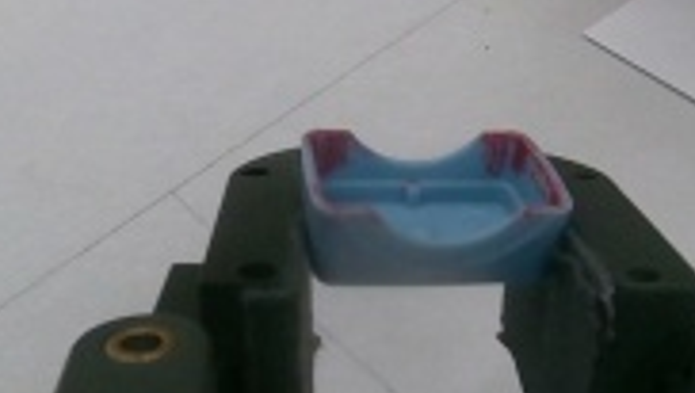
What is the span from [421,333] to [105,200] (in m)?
0.077

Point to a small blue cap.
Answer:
[429, 204]

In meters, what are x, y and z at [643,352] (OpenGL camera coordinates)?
(0.029, -0.015, -0.079)

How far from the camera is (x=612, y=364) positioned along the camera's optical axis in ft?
0.260

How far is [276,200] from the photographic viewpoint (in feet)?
0.322

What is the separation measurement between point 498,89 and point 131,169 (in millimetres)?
87

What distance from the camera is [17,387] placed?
153mm

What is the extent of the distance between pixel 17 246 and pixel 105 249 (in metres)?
0.019

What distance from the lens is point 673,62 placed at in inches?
7.92

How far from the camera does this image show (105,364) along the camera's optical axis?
0.072 meters

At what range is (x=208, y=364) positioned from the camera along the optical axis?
73mm

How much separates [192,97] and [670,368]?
0.148 m

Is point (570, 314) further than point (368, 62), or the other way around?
point (368, 62)

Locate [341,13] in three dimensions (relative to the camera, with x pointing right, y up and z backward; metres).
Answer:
(-0.001, 0.047, -0.221)

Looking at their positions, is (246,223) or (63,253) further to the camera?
(63,253)

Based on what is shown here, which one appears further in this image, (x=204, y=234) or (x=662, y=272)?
(x=204, y=234)

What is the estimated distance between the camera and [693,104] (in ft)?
0.632

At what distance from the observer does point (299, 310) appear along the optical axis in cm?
7.9
